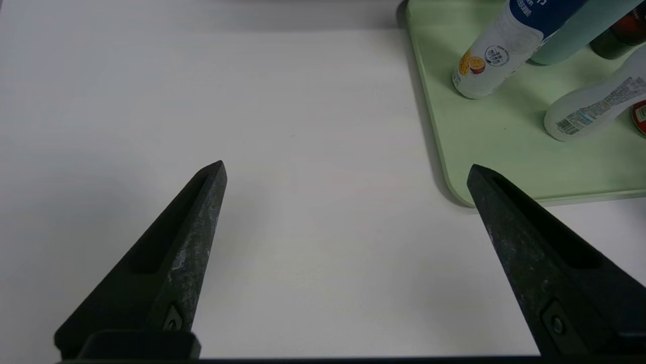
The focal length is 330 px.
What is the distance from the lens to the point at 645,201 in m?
0.34

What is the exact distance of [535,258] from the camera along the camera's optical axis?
87mm

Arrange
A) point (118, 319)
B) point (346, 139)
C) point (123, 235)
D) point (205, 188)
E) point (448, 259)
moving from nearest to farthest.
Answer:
point (118, 319), point (205, 188), point (123, 235), point (448, 259), point (346, 139)

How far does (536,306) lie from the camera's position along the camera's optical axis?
0.09 metres

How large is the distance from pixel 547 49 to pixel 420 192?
228mm

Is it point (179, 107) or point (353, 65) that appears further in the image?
point (353, 65)

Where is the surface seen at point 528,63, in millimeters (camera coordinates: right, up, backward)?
(246, 143, -385)

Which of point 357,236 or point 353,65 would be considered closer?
point 357,236

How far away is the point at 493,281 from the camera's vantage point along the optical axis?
298mm

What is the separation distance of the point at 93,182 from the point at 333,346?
0.828 feet

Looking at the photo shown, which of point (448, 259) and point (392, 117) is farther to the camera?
point (392, 117)

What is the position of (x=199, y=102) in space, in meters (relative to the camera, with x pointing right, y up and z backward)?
(-0.122, 0.080, -0.321)

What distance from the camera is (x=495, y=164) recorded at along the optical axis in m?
0.34

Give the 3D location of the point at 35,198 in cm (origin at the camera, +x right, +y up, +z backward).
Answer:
(-24.7, -1.3, -27.6)

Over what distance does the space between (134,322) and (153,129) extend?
286 mm

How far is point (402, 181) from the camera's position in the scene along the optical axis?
0.32 meters

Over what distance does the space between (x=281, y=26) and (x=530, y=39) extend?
0.24m

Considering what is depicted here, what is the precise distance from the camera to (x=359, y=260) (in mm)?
291

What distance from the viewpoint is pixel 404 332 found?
0.28 metres

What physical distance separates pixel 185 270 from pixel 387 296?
0.23m

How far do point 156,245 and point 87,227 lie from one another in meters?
0.25

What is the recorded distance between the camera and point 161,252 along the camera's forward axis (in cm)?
8.2

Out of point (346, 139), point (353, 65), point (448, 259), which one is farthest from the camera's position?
point (353, 65)
